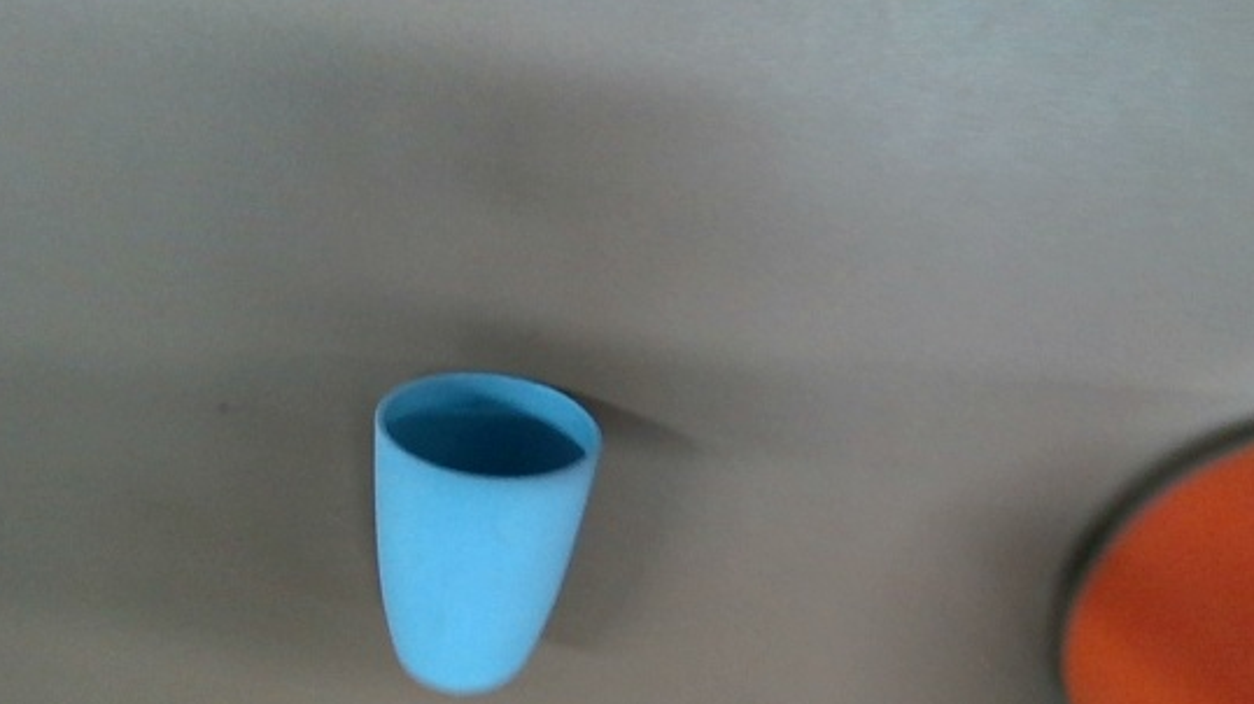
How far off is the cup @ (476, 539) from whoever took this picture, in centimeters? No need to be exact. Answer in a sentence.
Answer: The z-distance from the camera to the cup @ (476, 539) is 30 centimeters.
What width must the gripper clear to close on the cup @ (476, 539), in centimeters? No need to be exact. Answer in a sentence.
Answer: Edge to edge, the cup @ (476, 539) spans 7 centimeters.
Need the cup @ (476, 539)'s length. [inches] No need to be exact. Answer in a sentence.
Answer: Lengthwise, the cup @ (476, 539) comes in at around 5 inches.
